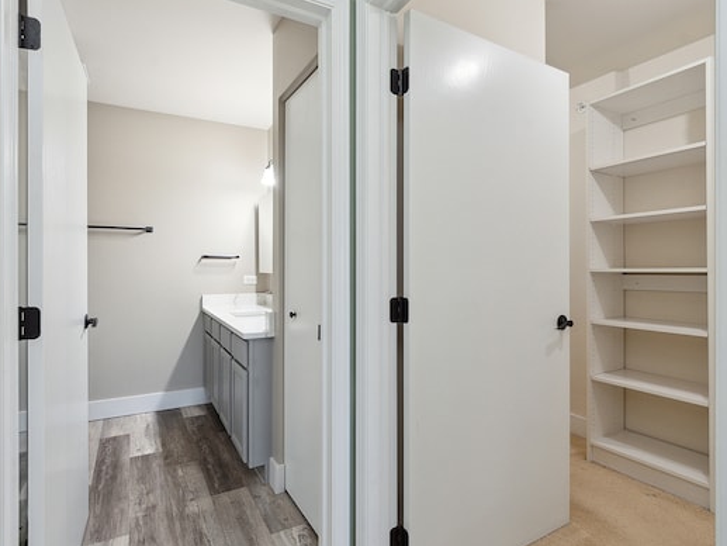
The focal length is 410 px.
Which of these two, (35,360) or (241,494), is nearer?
(35,360)

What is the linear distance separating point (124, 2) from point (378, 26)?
152cm

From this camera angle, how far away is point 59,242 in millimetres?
1321

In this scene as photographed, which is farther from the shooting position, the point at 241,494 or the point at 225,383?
the point at 225,383

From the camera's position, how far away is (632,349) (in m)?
2.72

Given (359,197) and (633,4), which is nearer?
(359,197)

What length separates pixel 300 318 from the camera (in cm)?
201

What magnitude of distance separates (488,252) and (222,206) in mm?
2803

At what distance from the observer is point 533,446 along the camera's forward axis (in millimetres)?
1777

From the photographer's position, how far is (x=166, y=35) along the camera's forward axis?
2331 mm

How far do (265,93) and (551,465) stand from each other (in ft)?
9.86

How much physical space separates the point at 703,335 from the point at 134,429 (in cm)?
361

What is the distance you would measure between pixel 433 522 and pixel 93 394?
2.94 metres

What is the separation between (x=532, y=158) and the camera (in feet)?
5.71

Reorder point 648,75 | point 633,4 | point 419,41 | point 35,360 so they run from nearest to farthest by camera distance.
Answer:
point 35,360, point 419,41, point 633,4, point 648,75

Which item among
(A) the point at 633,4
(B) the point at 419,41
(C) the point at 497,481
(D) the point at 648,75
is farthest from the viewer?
(D) the point at 648,75

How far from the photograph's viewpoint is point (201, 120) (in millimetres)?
3613

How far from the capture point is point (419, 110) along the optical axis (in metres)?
1.38

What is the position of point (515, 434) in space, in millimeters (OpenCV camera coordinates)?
(621, 657, 1709)

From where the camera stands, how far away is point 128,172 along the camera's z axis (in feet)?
11.0

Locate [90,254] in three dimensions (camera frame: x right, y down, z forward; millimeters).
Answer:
(-2159, -153, 3237)

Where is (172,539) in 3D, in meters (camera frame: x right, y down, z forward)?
(-0.84, 1.17, 1.83)

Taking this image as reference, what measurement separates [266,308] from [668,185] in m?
3.05
